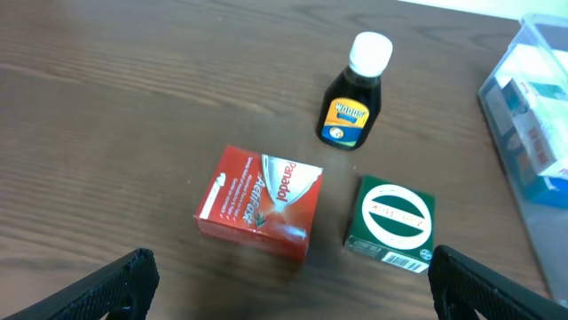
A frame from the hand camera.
1. Which way should the wrist camera pan, left or right, to push the green Zam-Buk box near (391, 230) out of the image soonest?
Left.
2. If the camera were level and pointing due north, would the green Zam-Buk box near (391, 230) be toward the east or west?
East.
